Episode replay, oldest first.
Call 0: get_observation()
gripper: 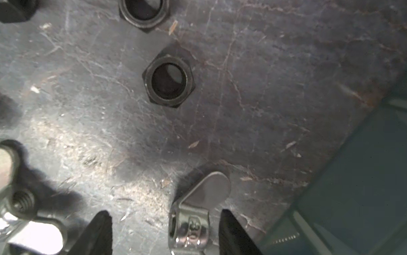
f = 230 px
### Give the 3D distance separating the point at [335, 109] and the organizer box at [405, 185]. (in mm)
40 millimeters.

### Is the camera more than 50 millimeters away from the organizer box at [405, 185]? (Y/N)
Y.

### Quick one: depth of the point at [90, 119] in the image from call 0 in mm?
102 millimeters.

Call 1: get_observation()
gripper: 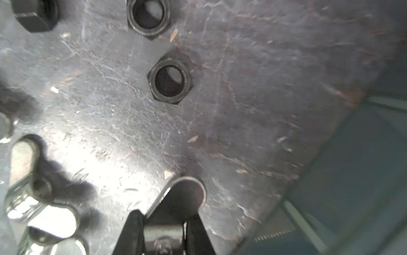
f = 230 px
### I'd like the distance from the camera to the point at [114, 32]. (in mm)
106 millimeters.

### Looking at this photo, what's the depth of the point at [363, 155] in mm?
115 millimeters.

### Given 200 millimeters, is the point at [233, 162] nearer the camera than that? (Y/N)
Y.

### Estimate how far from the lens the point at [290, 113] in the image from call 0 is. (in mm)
120 millimeters.

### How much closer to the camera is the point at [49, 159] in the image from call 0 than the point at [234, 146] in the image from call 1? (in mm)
29 millimeters.

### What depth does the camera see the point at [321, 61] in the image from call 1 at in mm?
128 millimeters.

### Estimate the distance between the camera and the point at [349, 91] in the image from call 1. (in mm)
135 millimeters.

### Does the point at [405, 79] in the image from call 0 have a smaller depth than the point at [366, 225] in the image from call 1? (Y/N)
N.

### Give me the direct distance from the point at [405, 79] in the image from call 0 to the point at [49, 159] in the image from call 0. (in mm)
174 millimeters.

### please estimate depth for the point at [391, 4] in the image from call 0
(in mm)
112 millimeters.

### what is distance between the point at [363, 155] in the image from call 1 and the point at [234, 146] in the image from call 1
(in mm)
56 millimeters.

